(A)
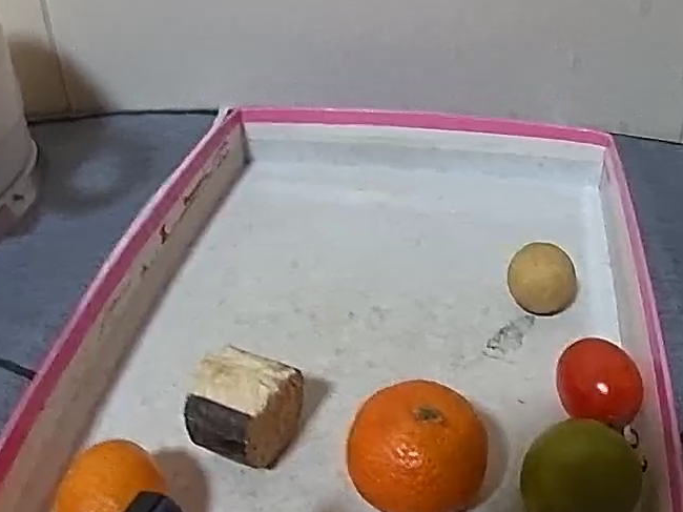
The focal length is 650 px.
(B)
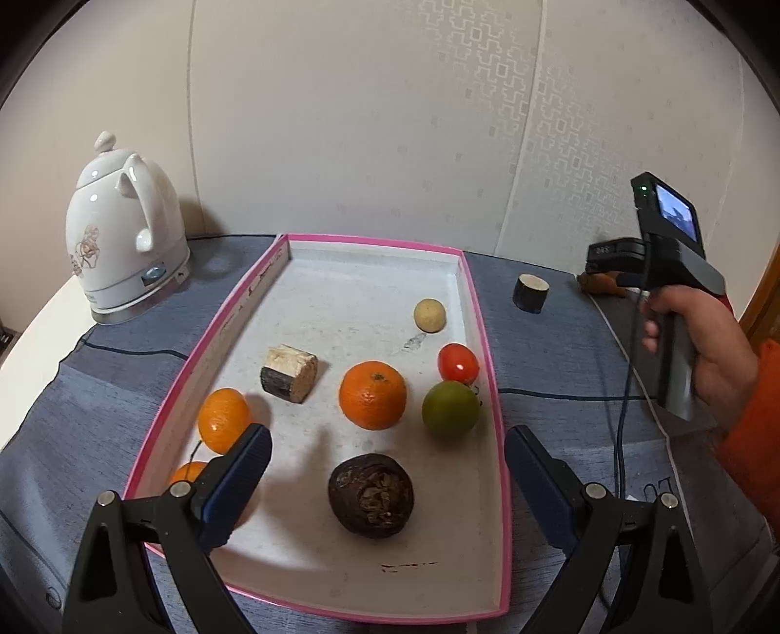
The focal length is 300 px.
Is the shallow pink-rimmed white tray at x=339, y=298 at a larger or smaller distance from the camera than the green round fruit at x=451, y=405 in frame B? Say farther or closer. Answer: farther
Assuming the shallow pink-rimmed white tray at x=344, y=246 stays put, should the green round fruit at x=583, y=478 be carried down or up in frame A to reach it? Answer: up
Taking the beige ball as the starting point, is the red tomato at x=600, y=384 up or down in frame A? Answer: down
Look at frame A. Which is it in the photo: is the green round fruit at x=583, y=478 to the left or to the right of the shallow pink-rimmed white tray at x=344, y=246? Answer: right
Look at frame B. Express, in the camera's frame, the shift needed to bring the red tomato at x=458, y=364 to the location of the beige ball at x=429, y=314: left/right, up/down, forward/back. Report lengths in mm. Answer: left 14 millimetres, up 36 millimetres and forward 36 millimetres
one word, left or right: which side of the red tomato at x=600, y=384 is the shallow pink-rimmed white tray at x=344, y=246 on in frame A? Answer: left
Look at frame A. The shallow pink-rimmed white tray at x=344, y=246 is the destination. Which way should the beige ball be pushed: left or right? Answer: left
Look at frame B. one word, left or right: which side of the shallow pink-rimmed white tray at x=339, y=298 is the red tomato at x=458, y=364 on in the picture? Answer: right
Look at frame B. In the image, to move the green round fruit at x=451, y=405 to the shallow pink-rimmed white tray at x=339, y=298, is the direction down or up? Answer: up
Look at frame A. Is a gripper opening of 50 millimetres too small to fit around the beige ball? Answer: no
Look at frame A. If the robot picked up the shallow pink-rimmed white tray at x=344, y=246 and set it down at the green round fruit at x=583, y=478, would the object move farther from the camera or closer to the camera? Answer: closer
